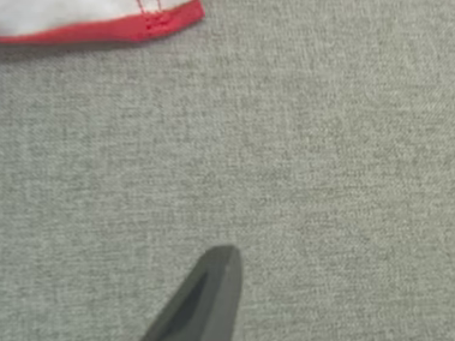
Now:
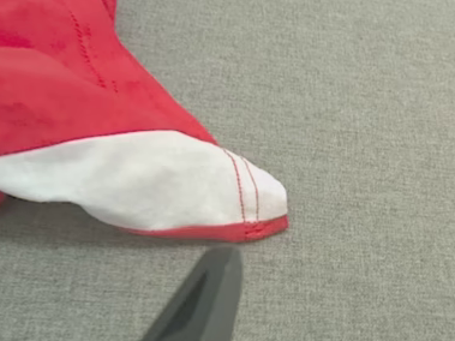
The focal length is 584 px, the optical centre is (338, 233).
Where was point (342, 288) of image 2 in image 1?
[282, 87]
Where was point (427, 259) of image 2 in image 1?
[387, 41]
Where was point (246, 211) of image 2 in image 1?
out of view
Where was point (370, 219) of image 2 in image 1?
out of view
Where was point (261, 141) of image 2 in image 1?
out of view
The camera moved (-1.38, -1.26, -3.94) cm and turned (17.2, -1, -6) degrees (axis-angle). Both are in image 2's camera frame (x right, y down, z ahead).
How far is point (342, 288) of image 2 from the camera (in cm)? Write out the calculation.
Match in image 1: (282, 87)
Lens distortion: small
Without the rotation = (282, 87) rotated by (-17.2, 1, 6) degrees = (300, 261)
Parallax in x = 300 - 342 = -42 px
Pixels from centre = 300 - 338 = -38 px
Depth = (focal length * move right - pixels from centre * move ahead) / parallax = (584 * (-1.38) - (-38) * (-3.94)) / (-42) = (-805.92 - 149.72) / (-42) = -955.64 / (-42) = 22.8 cm
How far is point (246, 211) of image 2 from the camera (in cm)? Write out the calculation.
Match in image 1: out of view, so can't triangulate
Depth by eye ~ 22.1 cm
